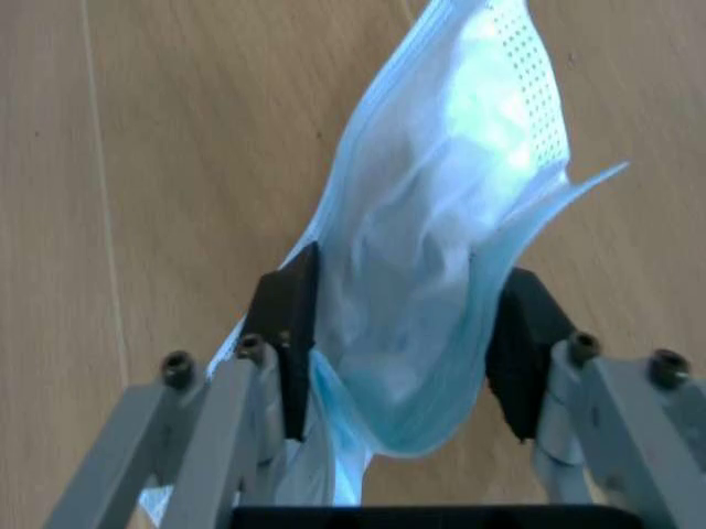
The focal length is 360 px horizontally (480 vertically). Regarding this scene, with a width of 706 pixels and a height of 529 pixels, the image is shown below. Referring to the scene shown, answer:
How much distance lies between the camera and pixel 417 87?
0.143 m

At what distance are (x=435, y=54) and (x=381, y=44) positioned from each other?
1.00 inches

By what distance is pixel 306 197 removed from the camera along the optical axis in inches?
5.71

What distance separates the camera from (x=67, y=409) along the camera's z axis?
0.137 m

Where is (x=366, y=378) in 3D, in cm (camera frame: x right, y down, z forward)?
(0.7, 3.3, 13.7)

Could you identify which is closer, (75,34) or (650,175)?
(650,175)

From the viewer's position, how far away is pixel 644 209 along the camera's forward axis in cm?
13.5

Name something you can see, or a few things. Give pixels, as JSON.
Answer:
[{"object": "pale blue face mask", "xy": [436, 266]}]

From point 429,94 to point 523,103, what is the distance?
0.039 m

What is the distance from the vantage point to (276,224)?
0.473ft

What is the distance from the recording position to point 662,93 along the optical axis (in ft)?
0.468

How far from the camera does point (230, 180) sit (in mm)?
149

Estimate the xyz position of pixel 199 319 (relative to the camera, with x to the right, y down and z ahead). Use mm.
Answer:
(-59, 16, 140)

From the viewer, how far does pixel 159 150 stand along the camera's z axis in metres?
0.154

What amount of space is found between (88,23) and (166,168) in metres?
0.075

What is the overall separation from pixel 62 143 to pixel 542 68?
211 mm
